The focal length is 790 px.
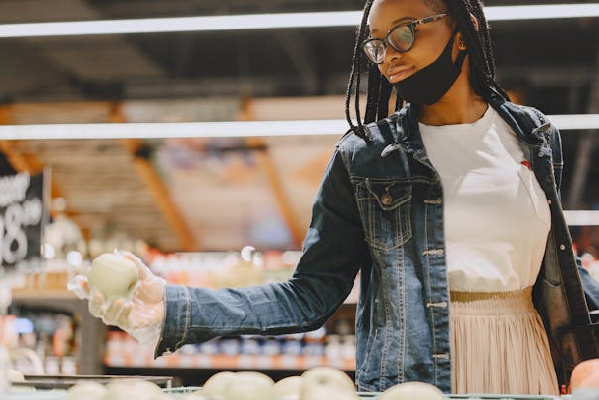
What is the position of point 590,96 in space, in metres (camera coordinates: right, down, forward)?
(3.72, -1.32, 9.97)

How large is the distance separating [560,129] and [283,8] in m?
3.29

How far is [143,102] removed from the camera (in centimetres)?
781

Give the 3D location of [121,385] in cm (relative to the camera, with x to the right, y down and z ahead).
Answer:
(-25, 26, 111)

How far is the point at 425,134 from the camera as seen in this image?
5.85ft

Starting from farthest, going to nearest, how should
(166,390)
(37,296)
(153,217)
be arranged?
(153,217) > (37,296) > (166,390)

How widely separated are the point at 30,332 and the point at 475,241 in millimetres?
4645

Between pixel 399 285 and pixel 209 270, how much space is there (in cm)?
412

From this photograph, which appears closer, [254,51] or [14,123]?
[14,123]

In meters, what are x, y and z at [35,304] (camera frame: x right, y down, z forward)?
(-1.80, 0.71, 5.46)

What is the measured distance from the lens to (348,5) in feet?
25.1

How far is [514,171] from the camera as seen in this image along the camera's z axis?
1.71 metres

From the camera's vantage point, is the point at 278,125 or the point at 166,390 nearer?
the point at 166,390

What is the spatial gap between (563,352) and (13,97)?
7.68 m

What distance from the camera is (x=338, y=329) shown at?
5172 millimetres

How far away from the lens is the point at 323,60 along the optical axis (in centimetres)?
965

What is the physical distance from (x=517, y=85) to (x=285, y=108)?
7.28ft

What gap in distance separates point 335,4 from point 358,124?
20.2 ft

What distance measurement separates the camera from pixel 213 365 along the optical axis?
5231 mm

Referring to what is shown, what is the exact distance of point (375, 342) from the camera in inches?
66.4

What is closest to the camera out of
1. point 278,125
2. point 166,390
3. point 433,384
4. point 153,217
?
point 166,390

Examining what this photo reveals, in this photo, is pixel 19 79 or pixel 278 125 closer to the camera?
pixel 278 125

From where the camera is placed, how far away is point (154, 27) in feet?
18.0
